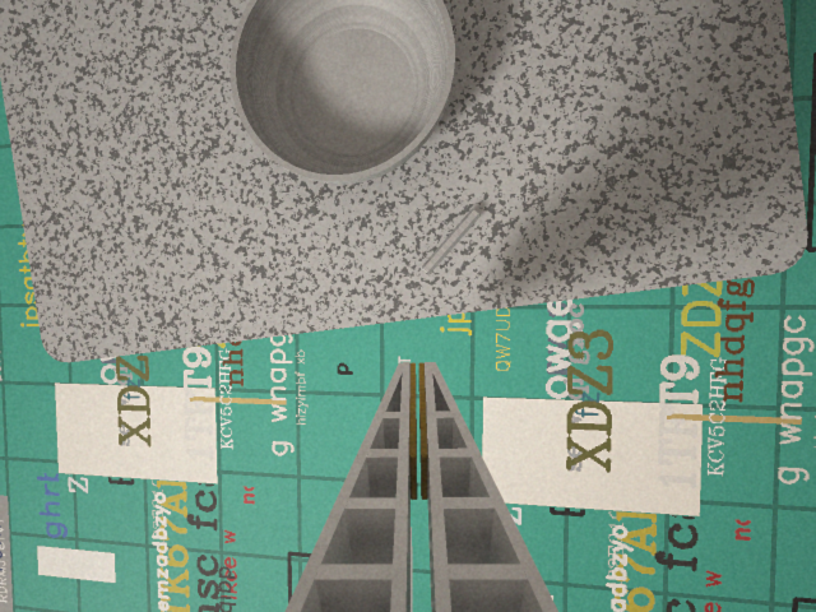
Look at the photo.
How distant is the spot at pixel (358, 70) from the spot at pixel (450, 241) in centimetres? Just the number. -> 8
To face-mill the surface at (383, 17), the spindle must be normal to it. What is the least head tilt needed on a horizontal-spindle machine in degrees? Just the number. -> 56
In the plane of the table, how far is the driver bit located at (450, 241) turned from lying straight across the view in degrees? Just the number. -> 49
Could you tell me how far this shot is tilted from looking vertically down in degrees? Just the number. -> 8
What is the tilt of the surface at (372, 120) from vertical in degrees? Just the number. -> 90
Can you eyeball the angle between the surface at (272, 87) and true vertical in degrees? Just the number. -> 49
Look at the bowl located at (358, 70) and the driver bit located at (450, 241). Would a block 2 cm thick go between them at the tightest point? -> Yes
